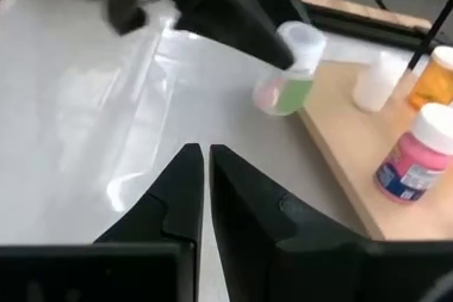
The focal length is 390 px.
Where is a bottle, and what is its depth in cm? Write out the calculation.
Pixel: (289, 72)
Edges: (272, 114), (307, 24)
Size in pixels = √((307 − 272)² + (114 − 24)²) = 97 px
Real size ≈ 6.9 cm
Distance = focal length × real size ÷ size in pixels = 390 × 6.9 ÷ 97 = 27.7 cm
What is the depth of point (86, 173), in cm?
34.7
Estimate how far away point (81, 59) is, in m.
0.49
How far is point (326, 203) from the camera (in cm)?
36.7
